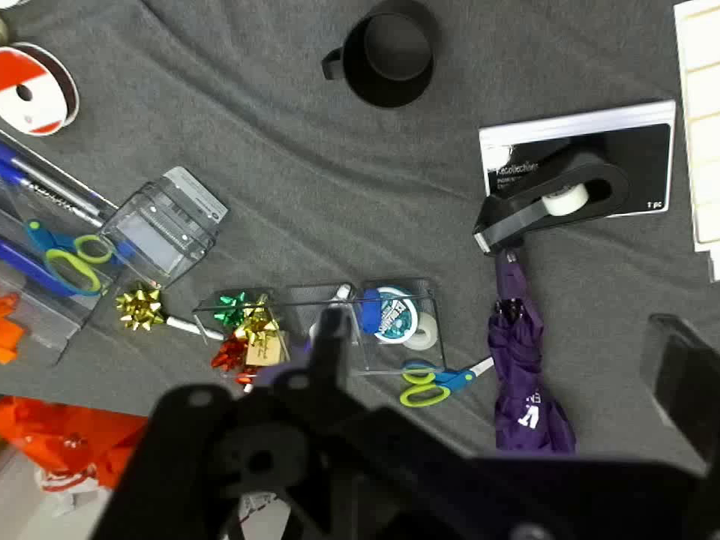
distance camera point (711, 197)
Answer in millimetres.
Roughly 592 millimetres from the viewpoint.
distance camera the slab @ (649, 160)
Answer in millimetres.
Roughly 569 millimetres from the viewpoint.
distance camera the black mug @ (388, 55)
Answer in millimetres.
Roughly 561 millimetres from the viewpoint.
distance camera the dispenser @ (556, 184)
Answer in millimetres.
Roughly 541 millimetres from the viewpoint.
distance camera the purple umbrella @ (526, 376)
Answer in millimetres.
Roughly 746 millimetres from the viewpoint.
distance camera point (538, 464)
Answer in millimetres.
Roughly 93 millimetres from the viewpoint.
